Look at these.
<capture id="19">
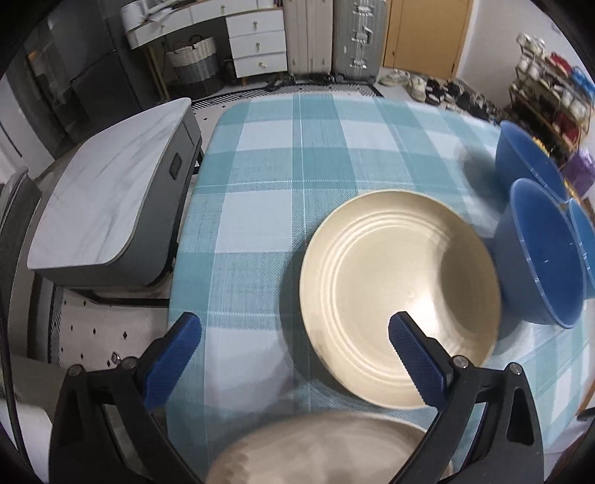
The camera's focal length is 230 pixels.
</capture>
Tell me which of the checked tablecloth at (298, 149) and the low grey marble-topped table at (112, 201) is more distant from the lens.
The low grey marble-topped table
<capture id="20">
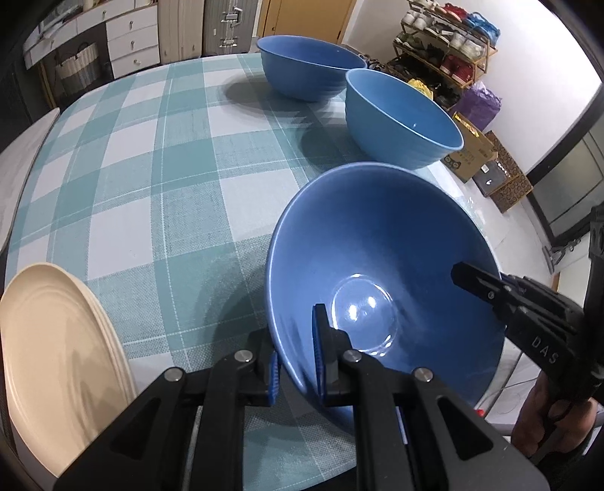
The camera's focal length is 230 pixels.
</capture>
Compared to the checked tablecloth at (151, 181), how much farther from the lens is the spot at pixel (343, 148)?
7.8 centimetres
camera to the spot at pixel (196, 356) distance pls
14.7 centimetres
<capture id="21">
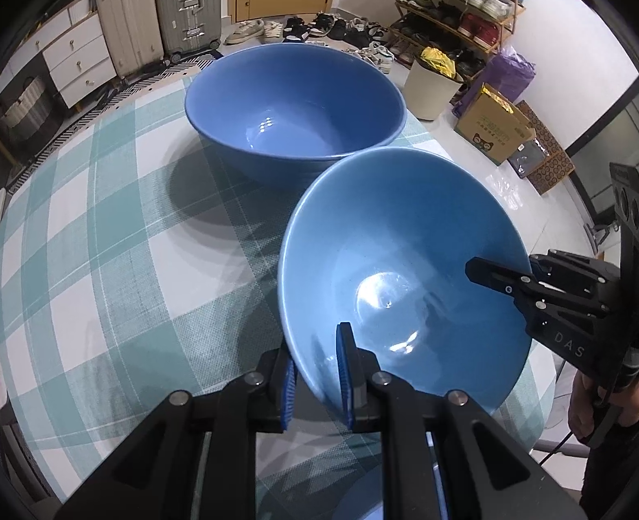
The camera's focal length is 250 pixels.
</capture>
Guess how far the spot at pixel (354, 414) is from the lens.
6.5 centimetres
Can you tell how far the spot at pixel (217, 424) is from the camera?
5.3 centimetres
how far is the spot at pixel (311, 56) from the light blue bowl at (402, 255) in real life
21.1 centimetres
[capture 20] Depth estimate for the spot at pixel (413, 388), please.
6.1 centimetres
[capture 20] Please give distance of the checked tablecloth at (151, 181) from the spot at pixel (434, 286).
28.7 centimetres
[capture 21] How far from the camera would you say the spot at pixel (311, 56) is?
18.5 centimetres
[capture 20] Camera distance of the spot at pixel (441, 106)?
109.5 centimetres
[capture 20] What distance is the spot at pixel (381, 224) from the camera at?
16.8 centimetres
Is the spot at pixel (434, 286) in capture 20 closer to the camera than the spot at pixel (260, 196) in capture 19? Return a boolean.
True
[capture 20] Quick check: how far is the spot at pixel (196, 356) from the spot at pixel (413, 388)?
14.7 centimetres
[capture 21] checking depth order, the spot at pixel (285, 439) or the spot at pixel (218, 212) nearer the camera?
The spot at pixel (285, 439)
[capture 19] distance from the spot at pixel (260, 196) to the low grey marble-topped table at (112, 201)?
39.7 centimetres
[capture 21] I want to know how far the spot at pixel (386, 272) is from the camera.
19.0 centimetres
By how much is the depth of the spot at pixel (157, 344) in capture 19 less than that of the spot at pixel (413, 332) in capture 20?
9.1 centimetres
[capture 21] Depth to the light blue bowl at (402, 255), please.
19.1 centimetres
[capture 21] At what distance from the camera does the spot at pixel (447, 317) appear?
17.8 centimetres
